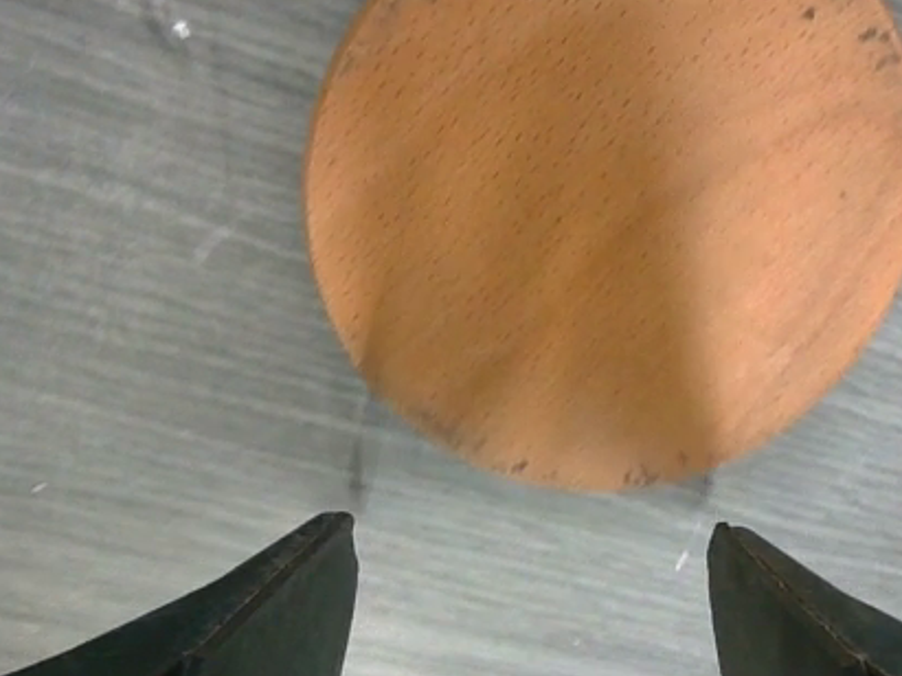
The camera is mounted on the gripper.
Is the light orange coaster at (613, 174) at a distance of less than 100 millimeters from the tips of the gripper fingers? Answer: yes
